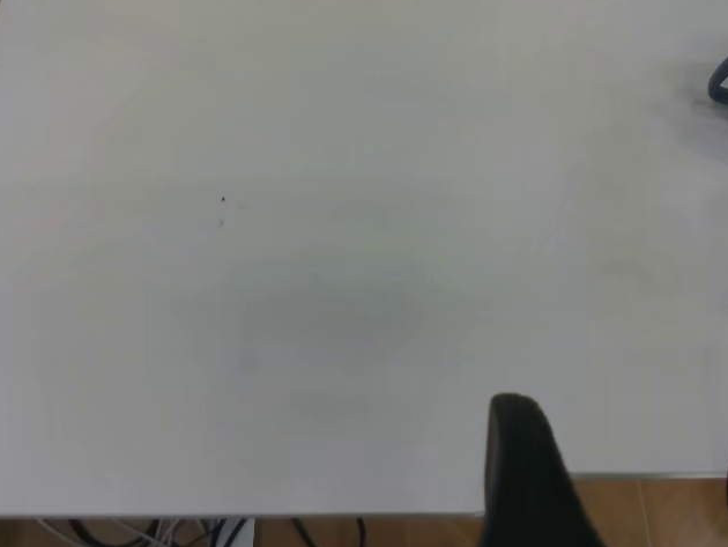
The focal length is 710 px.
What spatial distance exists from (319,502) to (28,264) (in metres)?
0.28

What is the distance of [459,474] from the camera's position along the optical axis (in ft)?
1.49

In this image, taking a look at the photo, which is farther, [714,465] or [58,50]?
[58,50]

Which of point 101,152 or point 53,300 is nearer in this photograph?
point 53,300

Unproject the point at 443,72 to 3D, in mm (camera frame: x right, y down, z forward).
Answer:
(68, -173, 612)

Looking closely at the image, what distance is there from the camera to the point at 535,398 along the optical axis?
0.48m

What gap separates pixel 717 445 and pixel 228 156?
16.21 inches

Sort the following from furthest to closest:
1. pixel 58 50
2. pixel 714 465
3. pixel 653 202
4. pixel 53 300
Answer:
pixel 58 50, pixel 653 202, pixel 53 300, pixel 714 465

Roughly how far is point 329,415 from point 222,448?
7.3 cm

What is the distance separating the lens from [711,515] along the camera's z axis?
57.28 inches

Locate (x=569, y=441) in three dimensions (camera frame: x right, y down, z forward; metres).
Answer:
(0.134, 0.110, 0.463)

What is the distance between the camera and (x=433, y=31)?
633 millimetres

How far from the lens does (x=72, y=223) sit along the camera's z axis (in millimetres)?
544

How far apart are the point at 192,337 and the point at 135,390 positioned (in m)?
0.05

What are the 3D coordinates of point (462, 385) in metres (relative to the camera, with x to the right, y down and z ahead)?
(0.068, 0.077, 0.482)

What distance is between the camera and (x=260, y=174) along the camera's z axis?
564mm

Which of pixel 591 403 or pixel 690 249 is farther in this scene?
pixel 690 249

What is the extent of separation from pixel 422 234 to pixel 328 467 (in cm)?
18.8

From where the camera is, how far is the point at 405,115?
0.59 m

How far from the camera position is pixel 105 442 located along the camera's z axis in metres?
0.47

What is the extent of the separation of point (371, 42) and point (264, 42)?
0.09m

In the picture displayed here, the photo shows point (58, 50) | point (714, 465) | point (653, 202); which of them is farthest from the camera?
point (58, 50)

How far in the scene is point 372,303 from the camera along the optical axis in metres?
0.51
